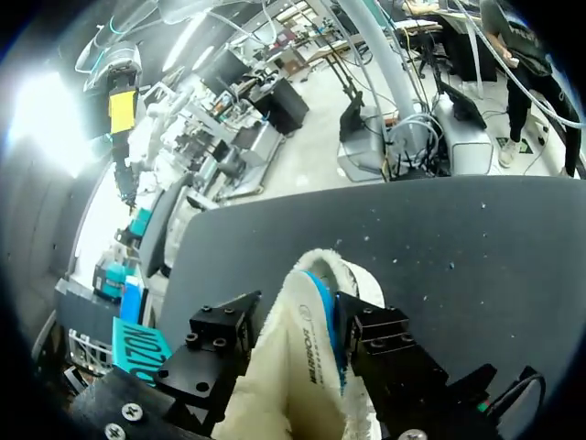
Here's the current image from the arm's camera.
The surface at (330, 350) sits 8.8 centimetres from the camera.
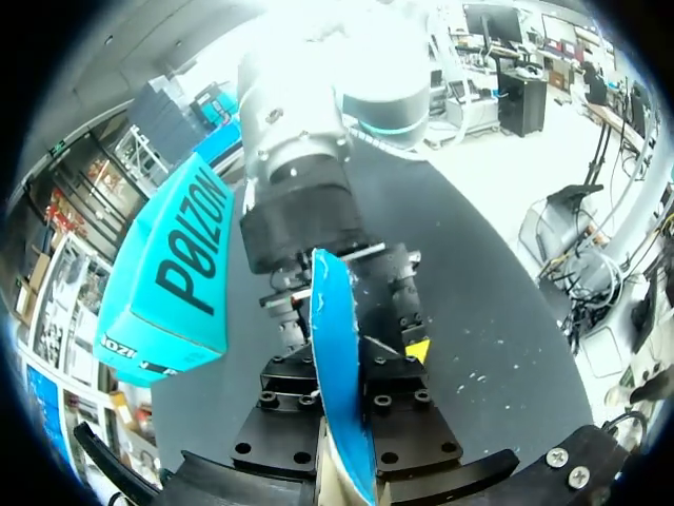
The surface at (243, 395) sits 22.0 centimetres from the camera.
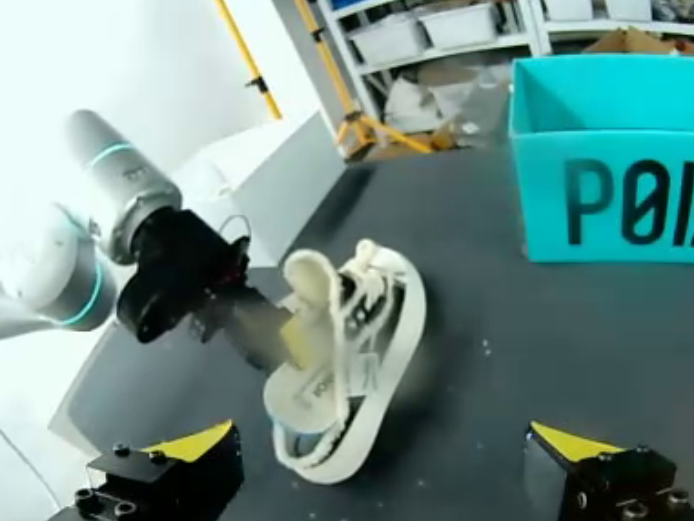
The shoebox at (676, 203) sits 26.1 centimetres from the camera.
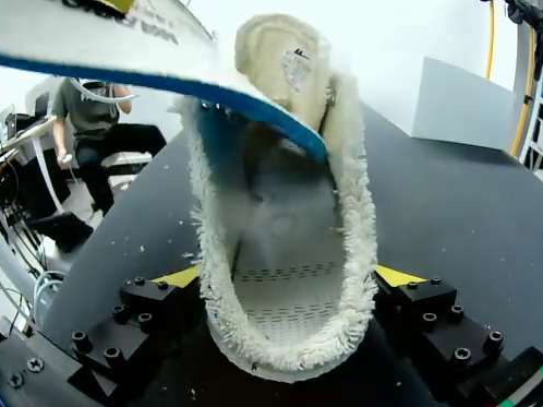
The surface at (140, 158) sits 166.0 centimetres from the camera.
